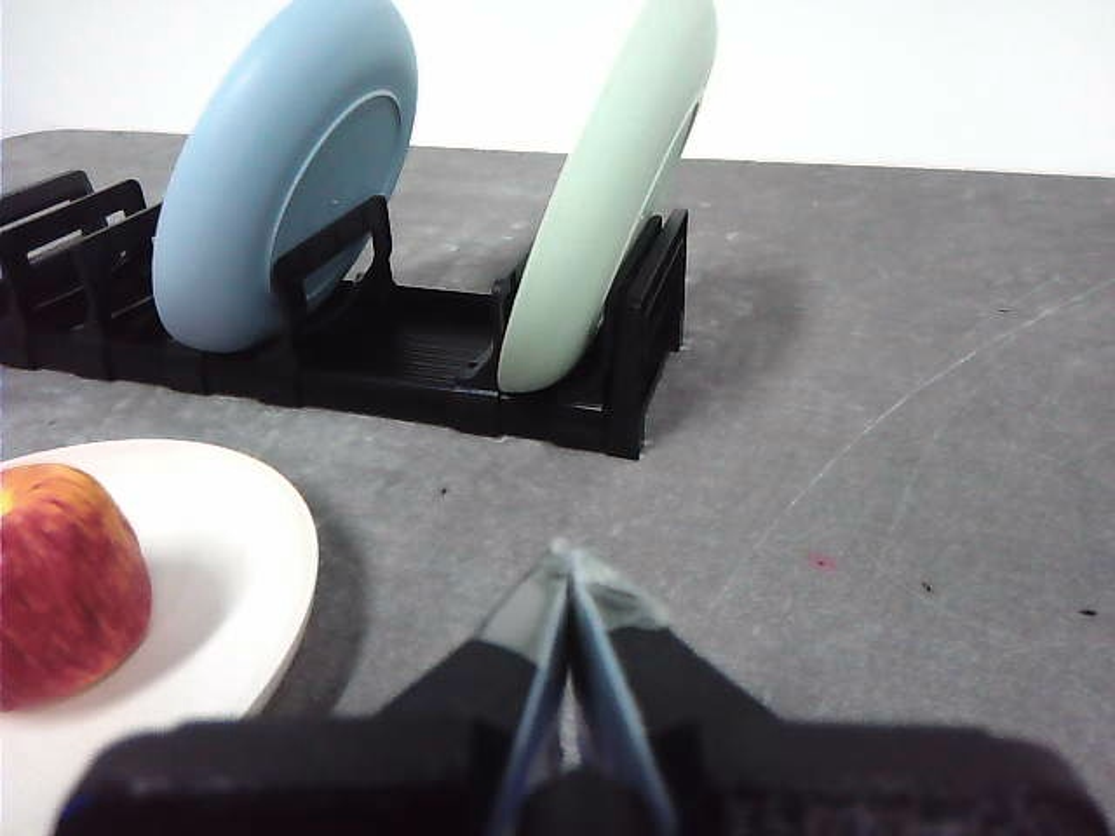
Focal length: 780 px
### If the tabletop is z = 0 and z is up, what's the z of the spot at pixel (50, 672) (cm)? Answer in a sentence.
It's 3.1 centimetres up.

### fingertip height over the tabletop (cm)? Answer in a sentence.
I'd estimate 12.1 centimetres.

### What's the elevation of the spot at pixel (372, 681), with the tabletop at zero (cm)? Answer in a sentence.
Its height is 0.0 centimetres.

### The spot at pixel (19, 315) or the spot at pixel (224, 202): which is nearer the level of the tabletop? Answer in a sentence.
It's the spot at pixel (19, 315).

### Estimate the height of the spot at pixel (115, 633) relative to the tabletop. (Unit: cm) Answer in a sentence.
Its height is 2.7 centimetres.

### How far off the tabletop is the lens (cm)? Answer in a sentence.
It's 21.7 centimetres up.

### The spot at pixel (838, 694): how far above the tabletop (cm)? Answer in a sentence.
Its height is 0.0 centimetres.

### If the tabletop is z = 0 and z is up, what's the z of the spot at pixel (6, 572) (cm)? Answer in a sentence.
It's 6.4 centimetres up.

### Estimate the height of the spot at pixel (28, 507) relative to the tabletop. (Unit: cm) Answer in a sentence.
Its height is 7.1 centimetres.

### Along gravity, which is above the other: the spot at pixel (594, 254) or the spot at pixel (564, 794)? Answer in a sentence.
The spot at pixel (564, 794) is higher.

